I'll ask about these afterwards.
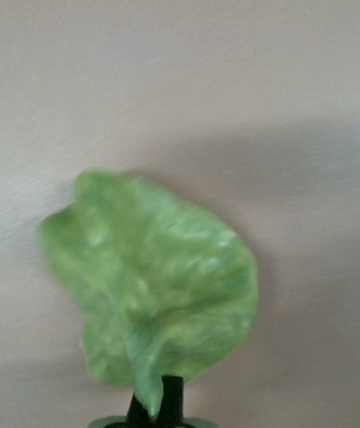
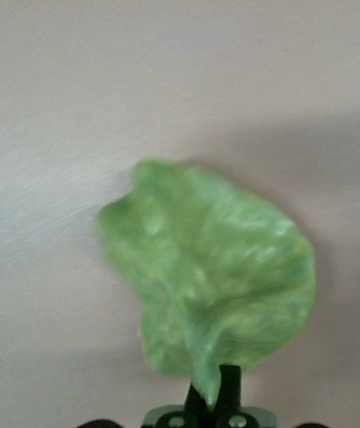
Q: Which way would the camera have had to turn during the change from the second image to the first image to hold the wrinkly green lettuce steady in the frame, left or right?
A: left
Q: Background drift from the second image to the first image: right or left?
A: left
